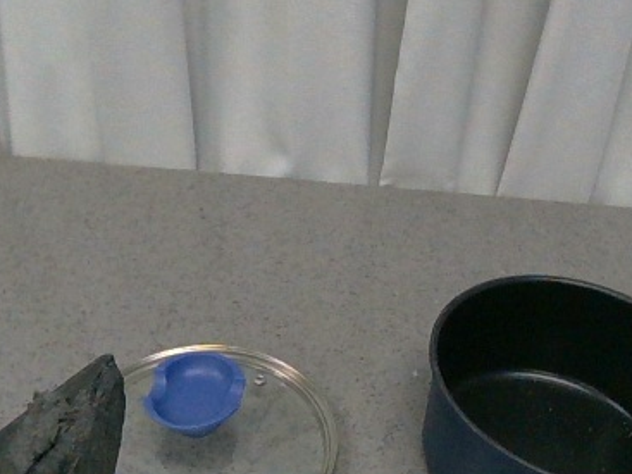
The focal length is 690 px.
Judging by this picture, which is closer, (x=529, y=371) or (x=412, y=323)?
(x=529, y=371)

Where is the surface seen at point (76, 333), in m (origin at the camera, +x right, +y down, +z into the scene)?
(-0.179, 0.073, 0.520)

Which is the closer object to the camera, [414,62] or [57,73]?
[414,62]

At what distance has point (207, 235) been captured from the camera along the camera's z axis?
0.640 meters

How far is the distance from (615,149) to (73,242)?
1.774 feet

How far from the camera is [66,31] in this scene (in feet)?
2.228

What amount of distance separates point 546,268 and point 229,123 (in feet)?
1.146

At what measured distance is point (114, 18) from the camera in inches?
26.17

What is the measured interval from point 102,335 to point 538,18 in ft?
1.550

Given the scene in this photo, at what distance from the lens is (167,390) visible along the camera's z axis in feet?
1.325

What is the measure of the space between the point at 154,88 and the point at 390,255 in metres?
0.293

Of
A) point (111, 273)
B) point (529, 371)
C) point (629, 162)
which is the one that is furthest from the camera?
point (629, 162)

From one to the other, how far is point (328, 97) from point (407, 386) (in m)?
0.320

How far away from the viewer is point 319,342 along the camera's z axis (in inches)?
20.57

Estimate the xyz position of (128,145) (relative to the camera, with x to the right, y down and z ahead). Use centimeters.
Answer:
(-19.8, -9.6, 73.9)

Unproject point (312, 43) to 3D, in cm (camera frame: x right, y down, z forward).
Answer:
(-0.3, -18.2, 65.7)

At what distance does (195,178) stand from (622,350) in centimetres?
45.9

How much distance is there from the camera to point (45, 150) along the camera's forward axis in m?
0.753

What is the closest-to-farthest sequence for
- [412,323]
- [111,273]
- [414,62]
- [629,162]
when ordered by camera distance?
[412,323] → [111,273] → [414,62] → [629,162]

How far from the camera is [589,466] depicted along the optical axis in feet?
1.375

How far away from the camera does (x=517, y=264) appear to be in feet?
2.039

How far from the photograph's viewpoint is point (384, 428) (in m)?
0.451

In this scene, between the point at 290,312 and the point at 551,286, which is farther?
the point at 290,312
